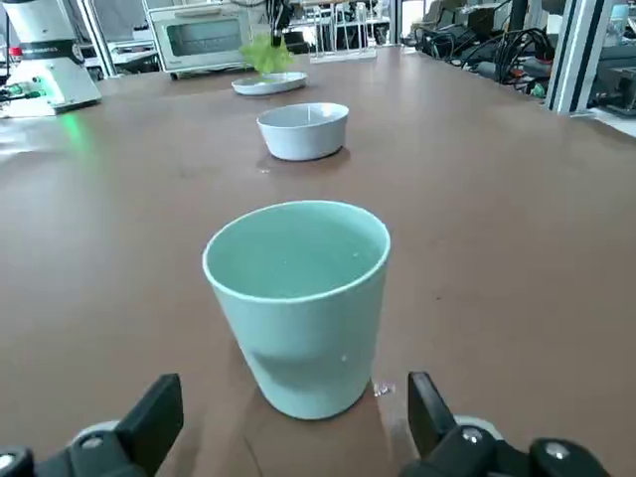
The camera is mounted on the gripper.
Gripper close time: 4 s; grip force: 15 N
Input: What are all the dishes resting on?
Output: A brown tabletop
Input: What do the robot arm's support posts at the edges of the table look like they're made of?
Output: Silvery metal, probably aluminium
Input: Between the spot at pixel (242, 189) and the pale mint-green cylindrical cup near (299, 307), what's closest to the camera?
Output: The pale mint-green cylindrical cup near (299, 307) is in front.
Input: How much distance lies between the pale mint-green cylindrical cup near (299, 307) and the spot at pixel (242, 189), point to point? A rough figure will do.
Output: Close to 31 cm.
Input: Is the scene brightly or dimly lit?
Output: Brightly lit
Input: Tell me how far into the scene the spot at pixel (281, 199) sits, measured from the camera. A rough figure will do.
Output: I'd estimate 39 cm.
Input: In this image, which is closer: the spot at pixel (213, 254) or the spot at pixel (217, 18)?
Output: That would be the spot at pixel (213, 254).
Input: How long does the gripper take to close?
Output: The gripper takes 4 seconds to close.
